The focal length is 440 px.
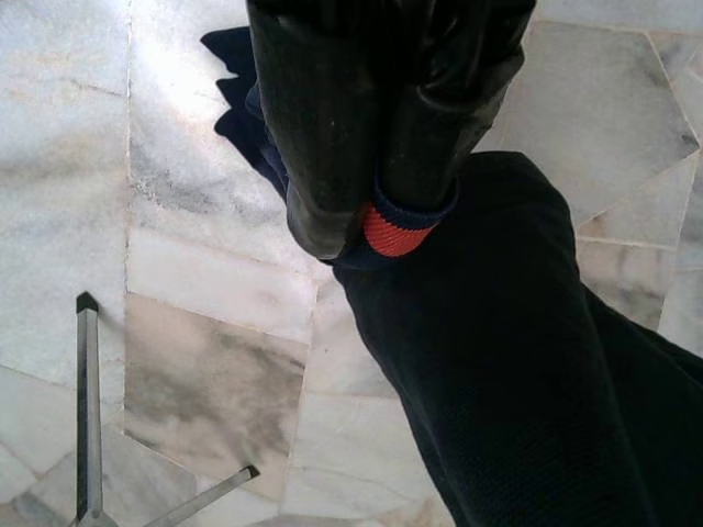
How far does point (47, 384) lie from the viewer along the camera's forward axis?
0.738 metres

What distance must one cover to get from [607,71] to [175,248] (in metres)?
0.661

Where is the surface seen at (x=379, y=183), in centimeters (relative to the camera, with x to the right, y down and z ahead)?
(0.5, -1.3, 6.6)

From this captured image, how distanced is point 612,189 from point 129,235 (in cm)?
72.3

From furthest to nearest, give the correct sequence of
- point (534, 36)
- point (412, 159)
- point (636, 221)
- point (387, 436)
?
point (387, 436), point (636, 221), point (534, 36), point (412, 159)

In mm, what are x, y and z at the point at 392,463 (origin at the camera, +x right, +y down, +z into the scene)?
(82, 362, 828)

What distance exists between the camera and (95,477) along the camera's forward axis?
540 mm

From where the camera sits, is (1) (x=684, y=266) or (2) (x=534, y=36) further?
(1) (x=684, y=266)

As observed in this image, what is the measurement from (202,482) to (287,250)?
1.619ft

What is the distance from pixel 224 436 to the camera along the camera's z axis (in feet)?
2.585

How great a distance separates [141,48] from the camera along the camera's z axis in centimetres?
56.2

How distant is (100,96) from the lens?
580 millimetres

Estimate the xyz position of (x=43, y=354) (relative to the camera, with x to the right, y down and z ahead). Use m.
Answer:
(-0.501, 0.133, 0.715)

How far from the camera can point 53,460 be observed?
79.8 centimetres

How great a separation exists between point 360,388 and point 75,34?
65.6 centimetres

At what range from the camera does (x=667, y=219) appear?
26.44 inches

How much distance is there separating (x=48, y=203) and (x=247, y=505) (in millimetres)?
639

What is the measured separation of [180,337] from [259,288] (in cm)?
15.9

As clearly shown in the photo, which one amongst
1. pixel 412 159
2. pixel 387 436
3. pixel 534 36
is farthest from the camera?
pixel 387 436

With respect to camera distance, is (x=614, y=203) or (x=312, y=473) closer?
(x=614, y=203)

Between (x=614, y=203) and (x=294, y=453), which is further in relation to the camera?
(x=294, y=453)

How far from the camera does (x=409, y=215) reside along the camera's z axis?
6.9 cm

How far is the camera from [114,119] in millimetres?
591
